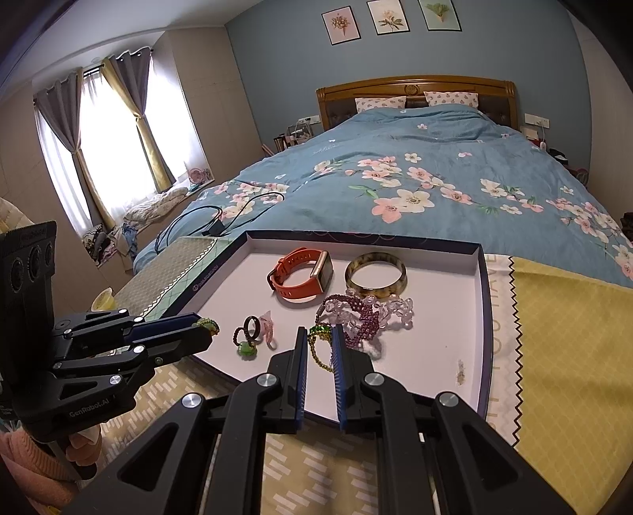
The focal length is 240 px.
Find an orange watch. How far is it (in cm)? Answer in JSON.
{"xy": [321, 274], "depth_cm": 23.5}
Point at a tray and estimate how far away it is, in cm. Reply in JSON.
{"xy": [447, 349], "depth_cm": 16.3}
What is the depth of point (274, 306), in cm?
24.5
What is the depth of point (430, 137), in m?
1.022
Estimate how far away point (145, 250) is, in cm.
86.6
